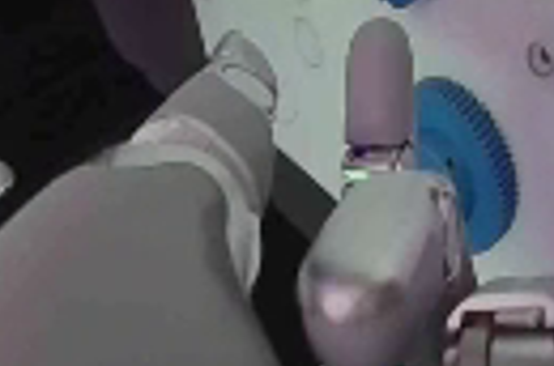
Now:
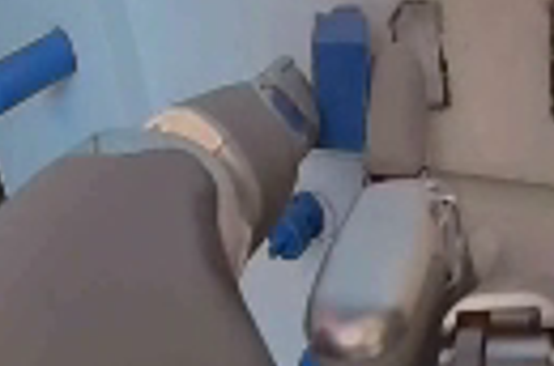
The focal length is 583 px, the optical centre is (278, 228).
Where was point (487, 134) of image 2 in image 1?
out of view
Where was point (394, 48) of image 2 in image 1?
out of view
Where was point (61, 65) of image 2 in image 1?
out of view
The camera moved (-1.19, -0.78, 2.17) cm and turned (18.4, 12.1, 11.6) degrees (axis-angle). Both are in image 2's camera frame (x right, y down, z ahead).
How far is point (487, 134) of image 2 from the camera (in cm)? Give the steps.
In image 1: out of view, so can't triangulate
Depth by eye ≈ 13.0 cm
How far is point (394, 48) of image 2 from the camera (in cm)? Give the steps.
In image 1: out of view, so can't triangulate
Depth by eye ≈ 13.0 cm
